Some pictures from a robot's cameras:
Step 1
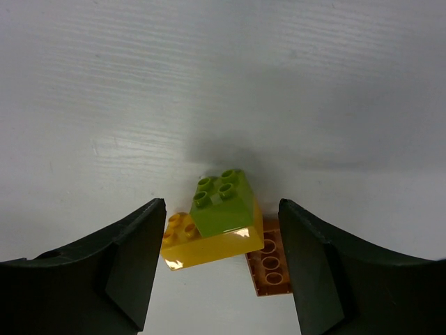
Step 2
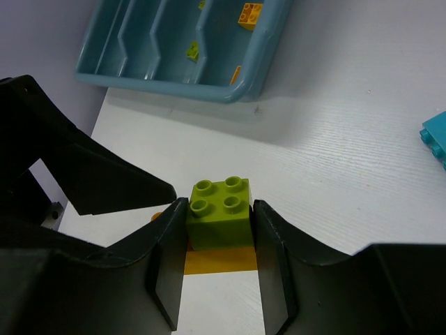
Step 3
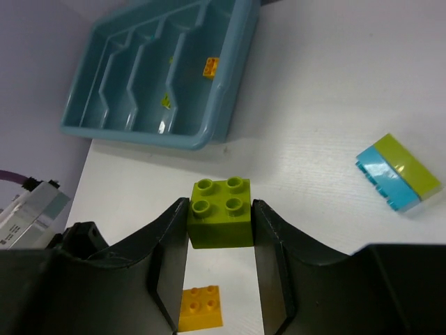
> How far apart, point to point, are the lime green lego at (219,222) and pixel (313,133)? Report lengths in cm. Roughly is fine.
26 centimeters.
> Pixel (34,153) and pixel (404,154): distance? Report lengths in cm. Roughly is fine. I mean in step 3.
78 centimeters.
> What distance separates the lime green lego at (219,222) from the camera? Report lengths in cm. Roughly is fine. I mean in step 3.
13 centimeters.
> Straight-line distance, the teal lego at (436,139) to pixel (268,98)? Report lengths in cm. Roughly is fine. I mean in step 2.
20 centimeters.
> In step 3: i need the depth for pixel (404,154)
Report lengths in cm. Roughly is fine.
25 centimeters.
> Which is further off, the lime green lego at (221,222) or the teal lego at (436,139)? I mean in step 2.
The teal lego.
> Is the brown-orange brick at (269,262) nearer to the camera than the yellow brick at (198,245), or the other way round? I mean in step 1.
The yellow brick.
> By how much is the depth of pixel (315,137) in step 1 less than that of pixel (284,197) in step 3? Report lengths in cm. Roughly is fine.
19 centimeters.
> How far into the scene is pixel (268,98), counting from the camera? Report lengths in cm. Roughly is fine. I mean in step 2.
38 centimeters.
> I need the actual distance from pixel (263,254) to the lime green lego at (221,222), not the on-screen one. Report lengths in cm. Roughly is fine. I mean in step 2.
3 centimeters.
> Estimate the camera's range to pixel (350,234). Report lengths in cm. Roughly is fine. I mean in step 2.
28 centimeters.
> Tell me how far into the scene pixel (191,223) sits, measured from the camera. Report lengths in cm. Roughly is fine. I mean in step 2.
13 centimeters.
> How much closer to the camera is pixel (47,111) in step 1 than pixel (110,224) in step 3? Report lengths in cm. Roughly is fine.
41 centimeters.
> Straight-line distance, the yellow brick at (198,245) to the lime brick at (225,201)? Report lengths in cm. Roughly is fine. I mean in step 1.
3 centimeters.
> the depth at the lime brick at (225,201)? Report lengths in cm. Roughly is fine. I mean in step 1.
15 centimeters.
